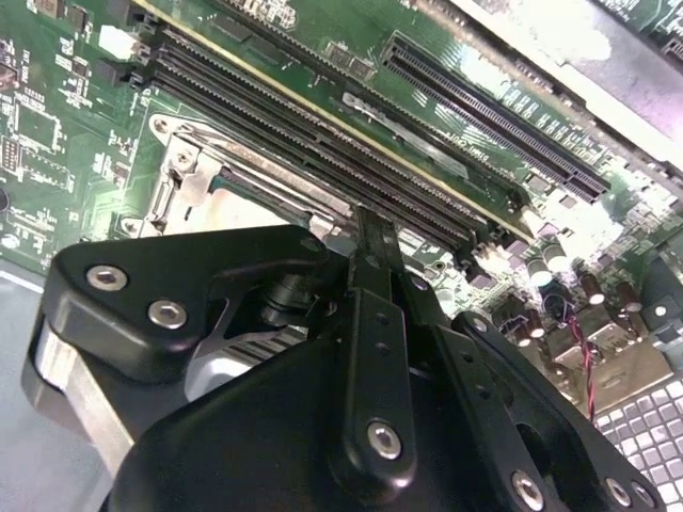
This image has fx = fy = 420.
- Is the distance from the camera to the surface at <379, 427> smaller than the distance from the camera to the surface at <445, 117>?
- Yes.
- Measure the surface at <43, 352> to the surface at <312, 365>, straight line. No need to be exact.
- Approx. 5 cm.
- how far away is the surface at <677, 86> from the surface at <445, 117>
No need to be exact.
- Approx. 8 cm.
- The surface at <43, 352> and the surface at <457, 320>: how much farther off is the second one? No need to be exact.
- Approx. 4 cm.
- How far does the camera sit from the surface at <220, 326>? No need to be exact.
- Approx. 10 cm.
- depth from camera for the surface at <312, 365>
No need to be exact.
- Approx. 8 cm.
